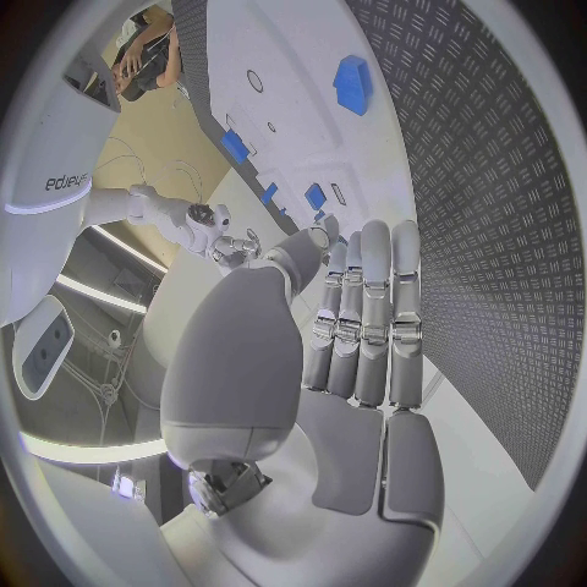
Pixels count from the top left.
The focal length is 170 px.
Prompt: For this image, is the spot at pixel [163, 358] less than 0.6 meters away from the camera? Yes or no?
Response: no

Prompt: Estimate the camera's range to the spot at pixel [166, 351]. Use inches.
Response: Maybe 50.6 inches.

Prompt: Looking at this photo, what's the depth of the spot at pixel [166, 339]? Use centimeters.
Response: The spot at pixel [166, 339] sits about 129.3 centimeters away.

